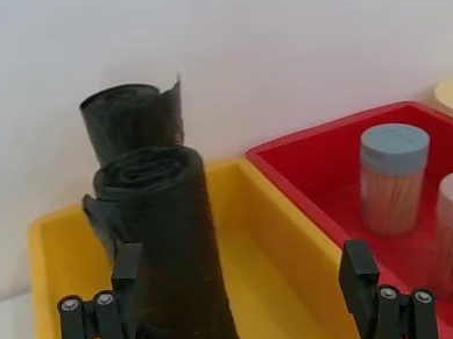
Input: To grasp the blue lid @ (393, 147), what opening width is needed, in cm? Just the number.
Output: 4.8
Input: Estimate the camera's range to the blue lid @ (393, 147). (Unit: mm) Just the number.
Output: 346
